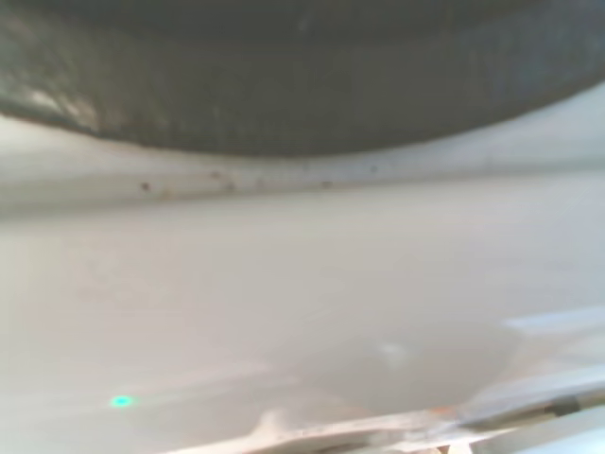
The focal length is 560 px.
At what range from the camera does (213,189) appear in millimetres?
75

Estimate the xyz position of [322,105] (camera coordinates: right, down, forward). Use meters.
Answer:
(0.002, -0.017, 0.077)

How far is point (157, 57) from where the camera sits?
0.073 meters

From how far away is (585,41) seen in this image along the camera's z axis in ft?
0.277

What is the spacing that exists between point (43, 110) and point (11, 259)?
0.019m

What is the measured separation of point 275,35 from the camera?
0.248 feet

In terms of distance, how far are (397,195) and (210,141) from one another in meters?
0.027

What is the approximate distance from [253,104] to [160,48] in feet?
0.044

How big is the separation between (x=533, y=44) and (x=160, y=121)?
0.054 meters

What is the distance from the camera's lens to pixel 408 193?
8.1 cm

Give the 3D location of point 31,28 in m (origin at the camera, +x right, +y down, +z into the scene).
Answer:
(-0.034, -0.024, 0.069)

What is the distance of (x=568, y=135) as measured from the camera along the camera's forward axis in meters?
0.086

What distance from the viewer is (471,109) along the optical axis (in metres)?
0.081

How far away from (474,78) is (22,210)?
0.204 feet

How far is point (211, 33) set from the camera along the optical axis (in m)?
0.074

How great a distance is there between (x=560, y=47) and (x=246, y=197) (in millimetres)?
51

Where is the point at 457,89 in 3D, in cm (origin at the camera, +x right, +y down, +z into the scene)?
(2.1, -2.0, 8.0)

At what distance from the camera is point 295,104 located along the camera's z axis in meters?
0.076
